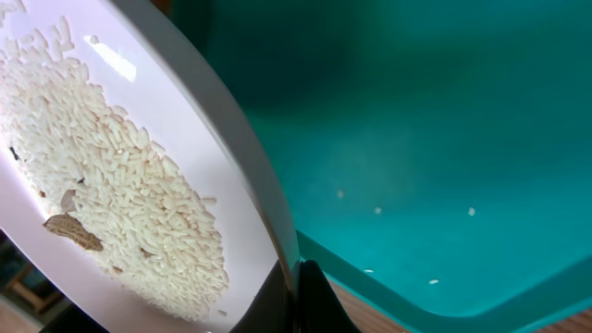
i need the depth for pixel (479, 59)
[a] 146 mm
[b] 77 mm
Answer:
a
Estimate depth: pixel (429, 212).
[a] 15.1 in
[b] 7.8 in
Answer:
b
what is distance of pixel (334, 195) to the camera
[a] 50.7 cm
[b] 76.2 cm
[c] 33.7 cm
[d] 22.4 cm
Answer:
d
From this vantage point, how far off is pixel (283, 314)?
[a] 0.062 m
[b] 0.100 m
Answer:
a
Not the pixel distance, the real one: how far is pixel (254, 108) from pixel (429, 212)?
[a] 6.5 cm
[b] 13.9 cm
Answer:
b
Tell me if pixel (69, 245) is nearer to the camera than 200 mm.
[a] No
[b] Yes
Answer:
b
